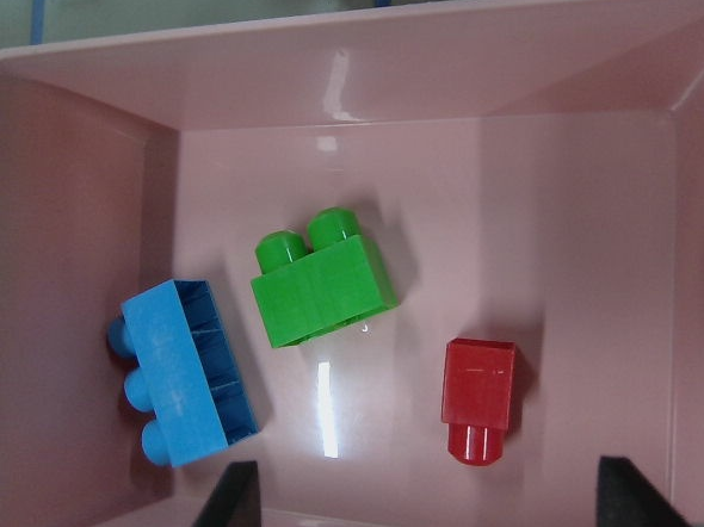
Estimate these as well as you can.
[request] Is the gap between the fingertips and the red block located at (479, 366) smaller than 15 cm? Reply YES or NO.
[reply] YES
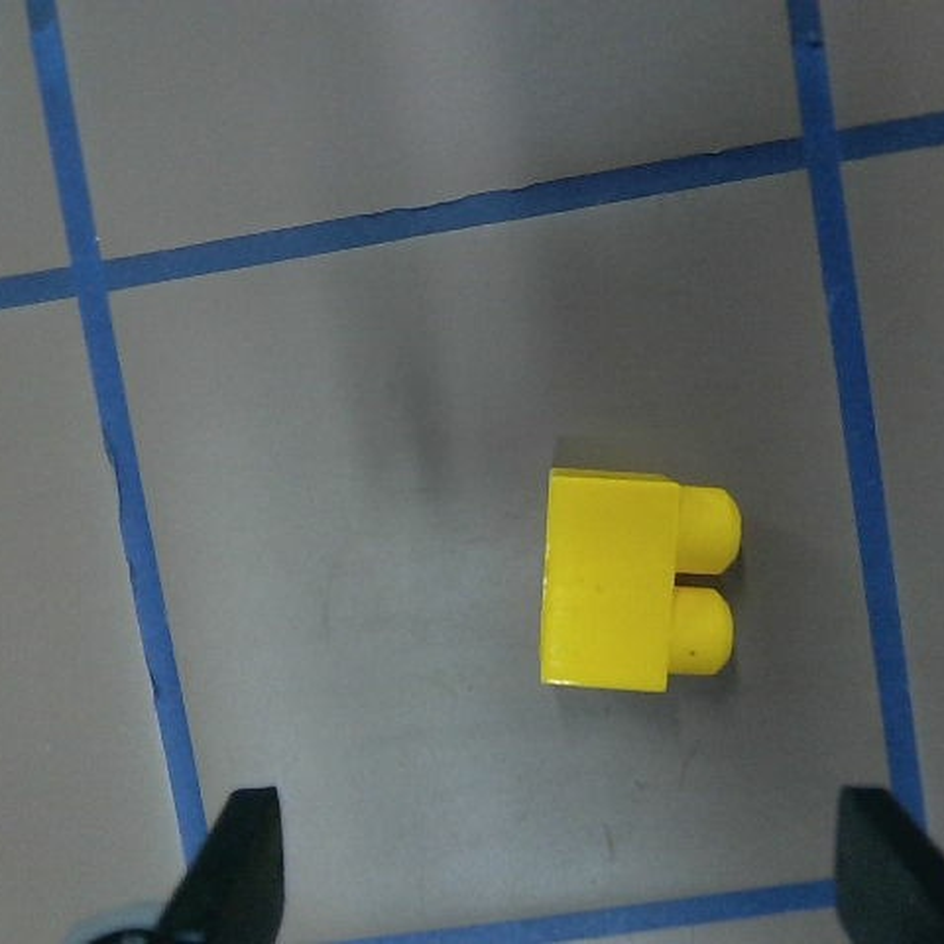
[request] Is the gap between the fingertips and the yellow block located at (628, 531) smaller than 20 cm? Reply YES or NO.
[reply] YES
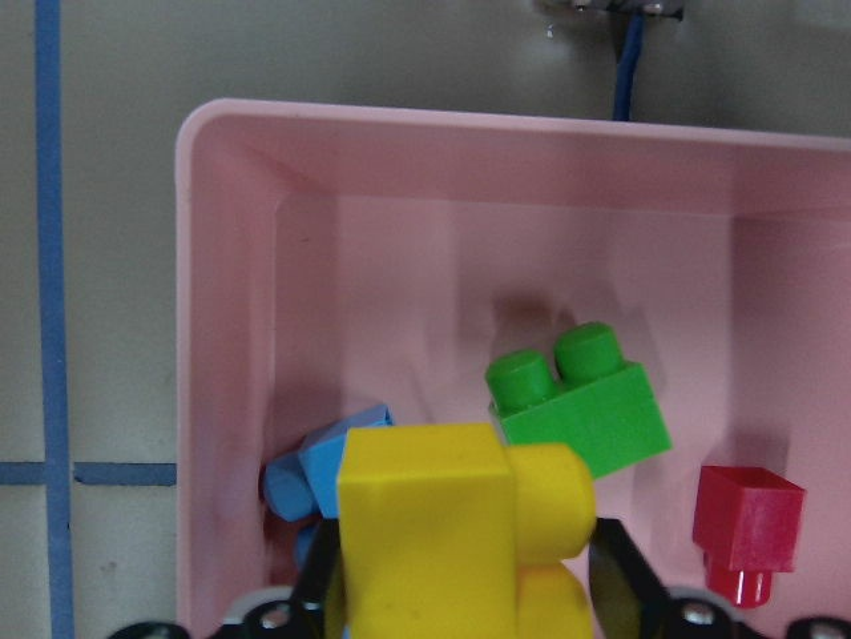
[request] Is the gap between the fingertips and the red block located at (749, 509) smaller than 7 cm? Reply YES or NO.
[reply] NO
